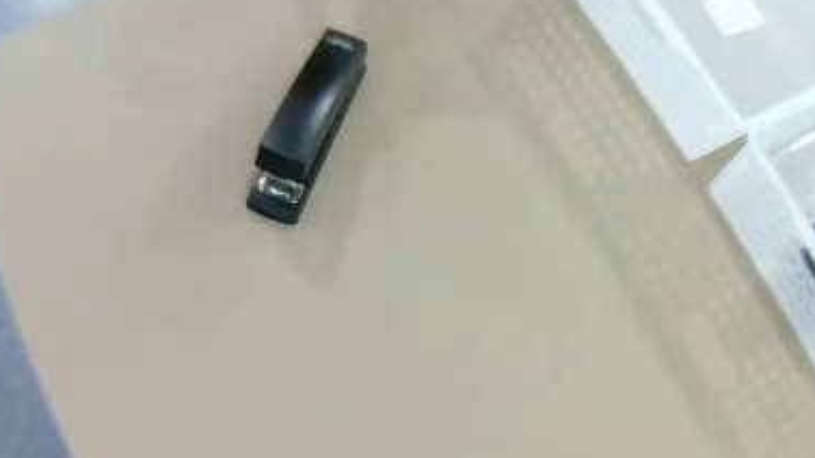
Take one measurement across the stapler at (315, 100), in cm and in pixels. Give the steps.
Actual size ≈ 11.8 cm
Opposite edges: (264, 215), (345, 36)
Apparent size = √((345 - 264)² + (215 - 36)²) = 196 px
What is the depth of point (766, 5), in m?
0.590
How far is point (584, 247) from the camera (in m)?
0.488
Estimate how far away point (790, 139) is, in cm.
53.2
